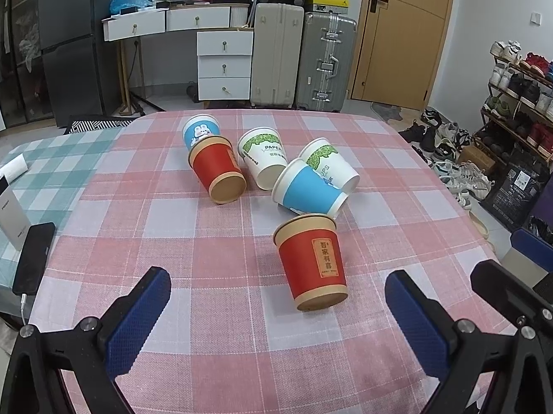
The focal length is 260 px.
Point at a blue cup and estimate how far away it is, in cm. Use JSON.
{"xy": [299, 190], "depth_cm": 33.4}
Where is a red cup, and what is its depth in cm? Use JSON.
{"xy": [308, 245], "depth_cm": 25.1}
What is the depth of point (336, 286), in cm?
22.9
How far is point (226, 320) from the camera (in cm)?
24.5
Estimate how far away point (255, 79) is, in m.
1.676
